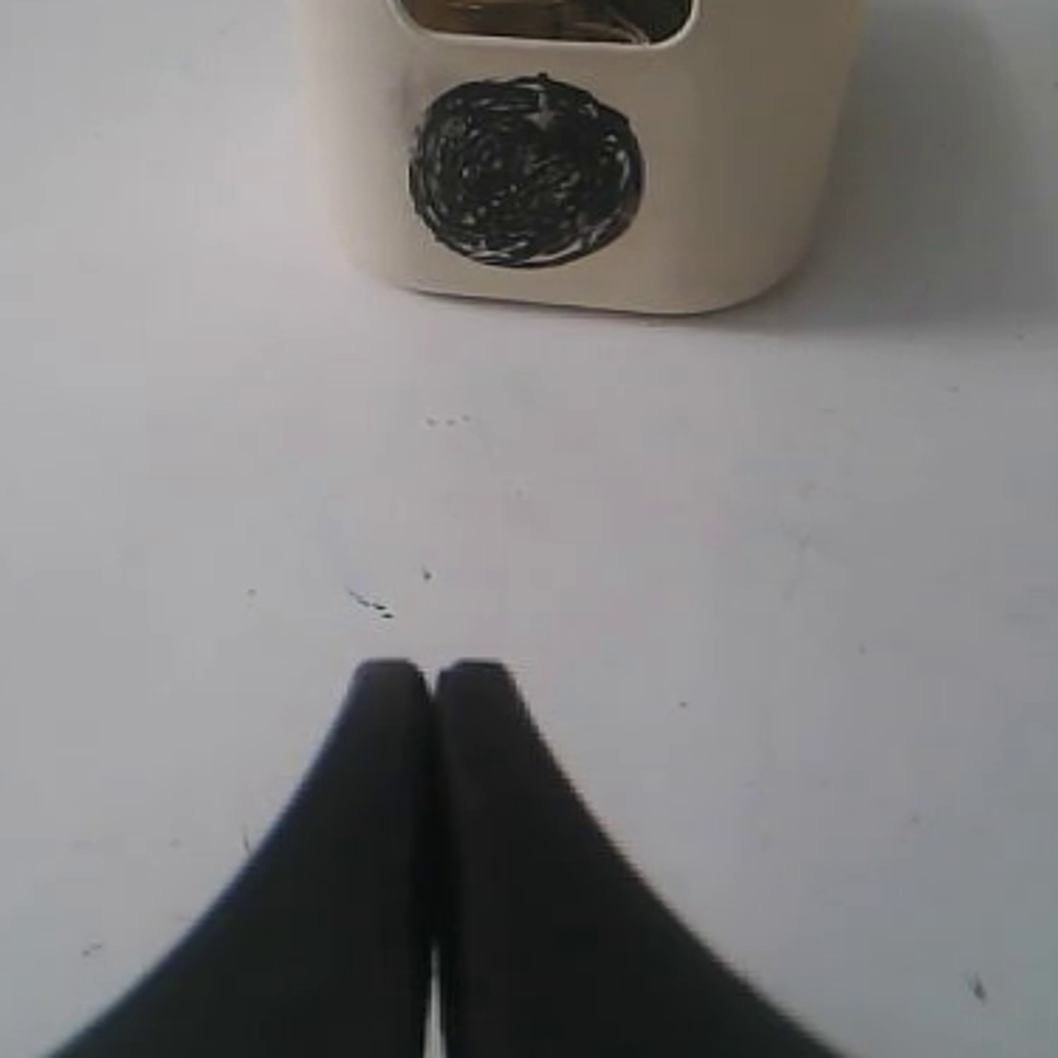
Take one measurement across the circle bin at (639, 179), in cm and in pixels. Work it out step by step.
True size: about 15.1 cm
Edge pixels: (297, 45), (853, 45)
Size in the image = 853 - 297 = 556 px
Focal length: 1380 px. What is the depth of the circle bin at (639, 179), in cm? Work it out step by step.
Depth = focal length * true size / size in the image = 1380 * 15.1 / 556 = 37.5 cm
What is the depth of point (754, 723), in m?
0.302
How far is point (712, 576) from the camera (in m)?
0.337
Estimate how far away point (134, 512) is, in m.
0.364
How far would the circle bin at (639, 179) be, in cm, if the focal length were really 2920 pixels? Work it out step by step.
Depth = focal length * true size / size in the image = 2920 * 15.1 / 556 = 79.3 cm
